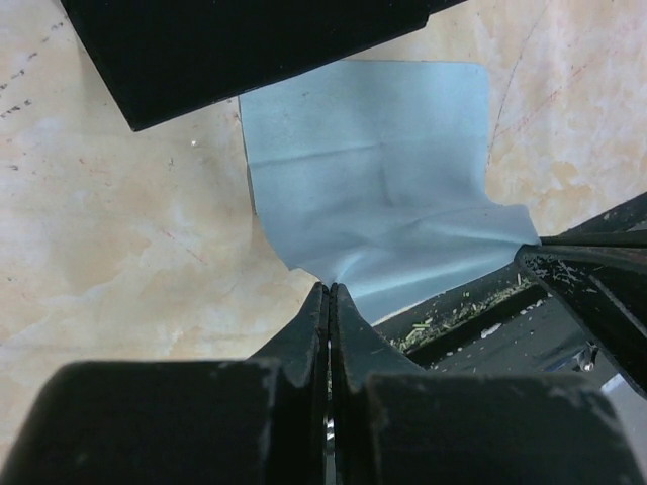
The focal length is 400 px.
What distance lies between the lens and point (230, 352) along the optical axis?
17.8 centimetres

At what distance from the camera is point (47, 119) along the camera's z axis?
0.421 feet

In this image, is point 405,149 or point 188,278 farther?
point 405,149

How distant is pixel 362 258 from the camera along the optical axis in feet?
0.534

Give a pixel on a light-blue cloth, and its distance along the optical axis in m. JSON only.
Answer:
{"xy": [374, 192], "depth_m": 0.192}

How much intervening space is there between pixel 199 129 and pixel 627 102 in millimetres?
289

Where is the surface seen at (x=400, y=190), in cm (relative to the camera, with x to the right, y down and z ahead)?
(3.6, -2.6, 19.8)

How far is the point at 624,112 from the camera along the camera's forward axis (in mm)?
272

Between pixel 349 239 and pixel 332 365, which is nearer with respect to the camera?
pixel 332 365

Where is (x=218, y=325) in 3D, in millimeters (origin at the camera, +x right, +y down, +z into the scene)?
(-48, 36, 172)

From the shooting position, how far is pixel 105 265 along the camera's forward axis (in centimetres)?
14.6

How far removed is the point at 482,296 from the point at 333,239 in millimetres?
146

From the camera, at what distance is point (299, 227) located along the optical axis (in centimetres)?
17.8

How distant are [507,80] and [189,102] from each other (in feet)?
0.591

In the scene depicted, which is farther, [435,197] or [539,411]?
[435,197]

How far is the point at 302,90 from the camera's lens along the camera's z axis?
16.5cm

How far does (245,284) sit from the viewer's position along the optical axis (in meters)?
0.173

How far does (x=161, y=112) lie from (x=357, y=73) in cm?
9.6
